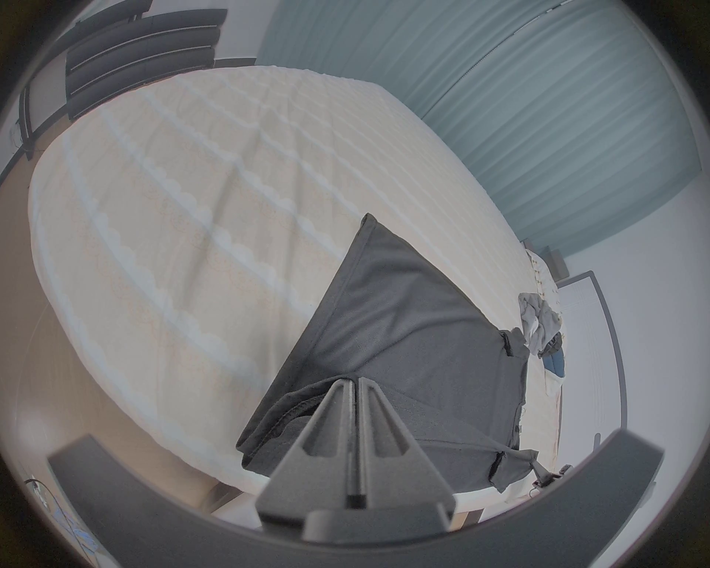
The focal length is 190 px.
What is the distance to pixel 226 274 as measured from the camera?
0.481ft

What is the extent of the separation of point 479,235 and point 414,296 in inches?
17.28

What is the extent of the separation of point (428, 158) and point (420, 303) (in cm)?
55.5

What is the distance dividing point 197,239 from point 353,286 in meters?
0.158

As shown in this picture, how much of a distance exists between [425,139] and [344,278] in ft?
2.557

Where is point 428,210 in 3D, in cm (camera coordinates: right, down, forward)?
(15.4, -15.4, 37.3)

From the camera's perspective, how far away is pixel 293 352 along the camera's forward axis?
6.03 inches

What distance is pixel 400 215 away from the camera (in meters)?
0.310

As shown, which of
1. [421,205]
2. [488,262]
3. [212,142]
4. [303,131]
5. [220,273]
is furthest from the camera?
[488,262]

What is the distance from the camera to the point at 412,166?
42.6 cm

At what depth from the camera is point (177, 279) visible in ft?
0.396

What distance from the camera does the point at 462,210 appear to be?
0.505m

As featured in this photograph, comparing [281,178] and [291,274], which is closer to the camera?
[291,274]

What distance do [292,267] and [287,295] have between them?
0.029 m

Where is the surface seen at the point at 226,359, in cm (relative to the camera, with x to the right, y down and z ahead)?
(-10.0, 5.9, 12.6)

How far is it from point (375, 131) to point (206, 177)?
1.401 feet

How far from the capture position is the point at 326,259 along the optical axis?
0.205m

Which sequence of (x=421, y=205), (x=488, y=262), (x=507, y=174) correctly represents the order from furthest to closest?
(x=507, y=174) > (x=488, y=262) > (x=421, y=205)

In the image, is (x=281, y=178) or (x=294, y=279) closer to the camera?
(x=294, y=279)

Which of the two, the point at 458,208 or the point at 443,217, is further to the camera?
the point at 458,208

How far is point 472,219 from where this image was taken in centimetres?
53.2

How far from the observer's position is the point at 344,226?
0.770 feet

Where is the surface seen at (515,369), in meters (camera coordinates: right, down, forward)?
(0.381, 0.203, 0.345)
